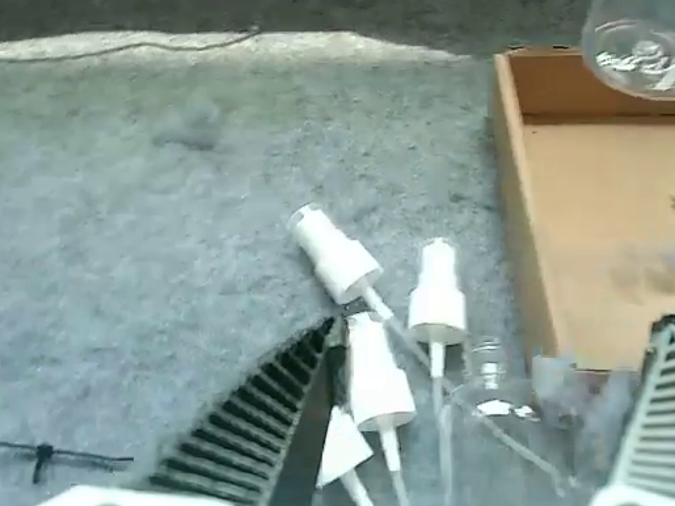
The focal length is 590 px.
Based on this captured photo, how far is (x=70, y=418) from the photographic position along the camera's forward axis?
231 mm

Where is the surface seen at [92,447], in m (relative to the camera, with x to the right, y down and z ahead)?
(-0.090, 0.072, 0.225)

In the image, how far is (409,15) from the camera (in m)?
0.34

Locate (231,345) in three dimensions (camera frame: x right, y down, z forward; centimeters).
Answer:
(-4.3, 3.7, 24.3)

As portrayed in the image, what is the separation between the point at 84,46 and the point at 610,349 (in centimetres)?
31.0

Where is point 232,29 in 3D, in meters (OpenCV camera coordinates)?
(-0.060, -0.128, 0.340)

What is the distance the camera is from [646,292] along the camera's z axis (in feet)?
0.81

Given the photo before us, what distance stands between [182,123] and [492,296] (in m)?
0.18

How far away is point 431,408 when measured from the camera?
0.23 metres

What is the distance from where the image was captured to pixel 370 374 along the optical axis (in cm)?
21.7

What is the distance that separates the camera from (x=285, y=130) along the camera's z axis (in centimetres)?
30.1

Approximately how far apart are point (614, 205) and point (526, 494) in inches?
5.41

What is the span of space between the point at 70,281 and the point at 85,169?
61mm

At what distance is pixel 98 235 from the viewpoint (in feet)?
0.89

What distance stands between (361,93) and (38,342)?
0.627 feet

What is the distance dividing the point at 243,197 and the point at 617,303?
17.2cm

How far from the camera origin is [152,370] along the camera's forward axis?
0.24 meters

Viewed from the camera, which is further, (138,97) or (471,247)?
(138,97)

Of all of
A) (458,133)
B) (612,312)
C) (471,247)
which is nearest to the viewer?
(612,312)

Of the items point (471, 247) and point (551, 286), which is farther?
point (471, 247)

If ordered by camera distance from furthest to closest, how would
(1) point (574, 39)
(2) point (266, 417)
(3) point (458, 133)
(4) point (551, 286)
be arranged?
(1) point (574, 39)
(3) point (458, 133)
(4) point (551, 286)
(2) point (266, 417)

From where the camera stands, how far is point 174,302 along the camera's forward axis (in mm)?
254

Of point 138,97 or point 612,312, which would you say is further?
point 138,97
